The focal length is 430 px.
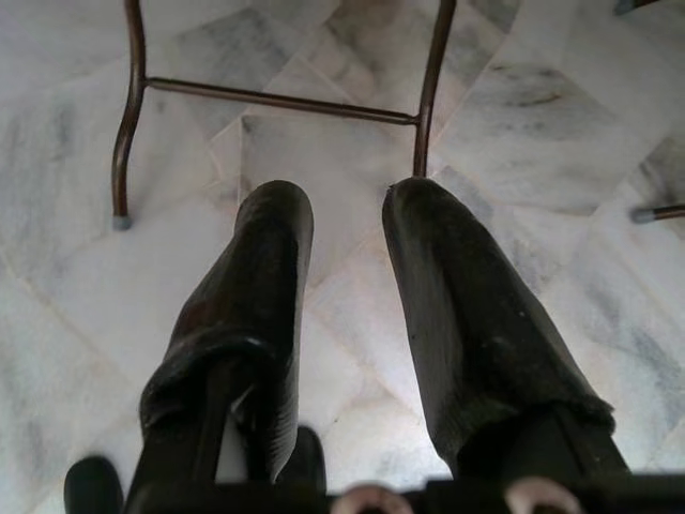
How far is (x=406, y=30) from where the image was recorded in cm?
87.6

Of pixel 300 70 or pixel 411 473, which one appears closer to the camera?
pixel 411 473

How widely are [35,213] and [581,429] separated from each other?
832 mm

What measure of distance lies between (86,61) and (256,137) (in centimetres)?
36.0

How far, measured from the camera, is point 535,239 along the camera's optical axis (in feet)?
2.47

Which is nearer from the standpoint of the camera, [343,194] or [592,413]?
[592,413]

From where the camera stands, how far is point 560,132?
825 millimetres

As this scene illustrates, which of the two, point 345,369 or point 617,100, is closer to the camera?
point 345,369

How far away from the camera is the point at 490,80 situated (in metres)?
0.84

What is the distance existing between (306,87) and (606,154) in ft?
1.95

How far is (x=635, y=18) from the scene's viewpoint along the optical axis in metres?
0.90

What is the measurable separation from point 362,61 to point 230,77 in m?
0.26

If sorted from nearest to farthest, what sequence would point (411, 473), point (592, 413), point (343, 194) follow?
point (592, 413)
point (411, 473)
point (343, 194)

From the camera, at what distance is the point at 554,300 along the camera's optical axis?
0.71m

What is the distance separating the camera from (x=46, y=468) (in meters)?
0.60

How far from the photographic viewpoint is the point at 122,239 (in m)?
0.69

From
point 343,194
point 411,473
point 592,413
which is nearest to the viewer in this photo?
point 592,413

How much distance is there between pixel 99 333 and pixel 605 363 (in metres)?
0.80

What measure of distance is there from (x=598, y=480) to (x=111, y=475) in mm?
709

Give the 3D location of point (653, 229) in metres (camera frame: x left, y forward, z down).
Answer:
(-0.585, 0.777, -0.037)

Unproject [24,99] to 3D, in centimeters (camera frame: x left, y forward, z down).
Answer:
(56.3, 77.7, -27.3)

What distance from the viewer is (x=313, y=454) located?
0.61 meters

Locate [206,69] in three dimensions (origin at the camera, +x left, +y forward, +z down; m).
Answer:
(0.248, 0.819, -0.346)
